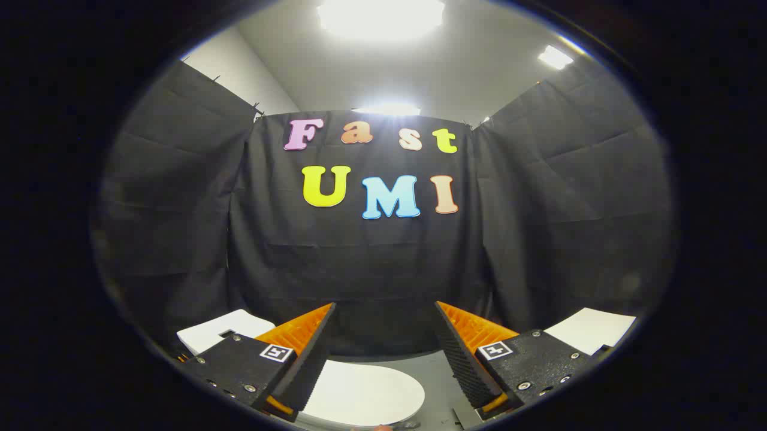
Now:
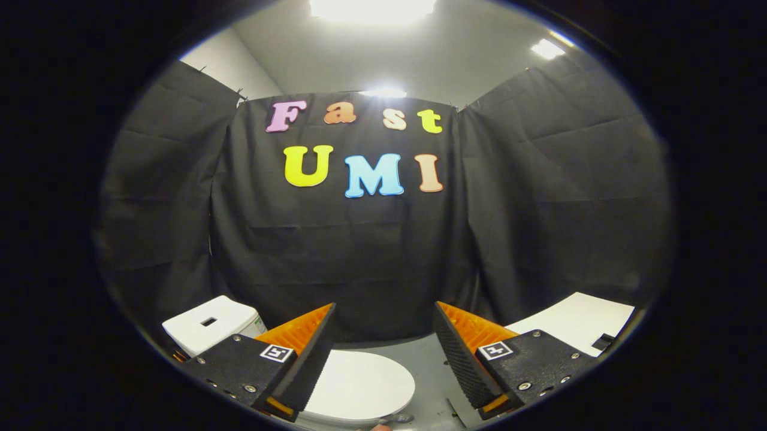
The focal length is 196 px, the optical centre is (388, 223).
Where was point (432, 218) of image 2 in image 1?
[447, 239]
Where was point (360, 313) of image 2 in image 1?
[374, 330]
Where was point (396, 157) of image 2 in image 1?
[413, 178]
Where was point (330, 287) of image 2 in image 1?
[345, 304]
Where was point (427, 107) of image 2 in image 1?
[442, 126]
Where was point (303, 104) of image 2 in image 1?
[320, 122]
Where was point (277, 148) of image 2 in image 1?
[295, 167]
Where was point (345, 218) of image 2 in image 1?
[362, 238]
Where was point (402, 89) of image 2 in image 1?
[416, 106]
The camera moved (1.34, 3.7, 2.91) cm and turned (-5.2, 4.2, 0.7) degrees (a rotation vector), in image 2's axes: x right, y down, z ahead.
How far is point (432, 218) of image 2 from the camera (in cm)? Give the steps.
In image 1: (447, 239)
Lens distortion: small
Corrected for the turn = (447, 239) rotated by (5.2, -4.2, -0.7) degrees = (432, 220)
Shift in y = 220 - 218 = 2 px, too small to triangulate
Estimated depth ~ 126.9 cm
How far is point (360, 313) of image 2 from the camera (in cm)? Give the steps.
In image 1: (374, 330)
Lens distortion: too large to triangulate
Estimated depth ~ 110.4 cm
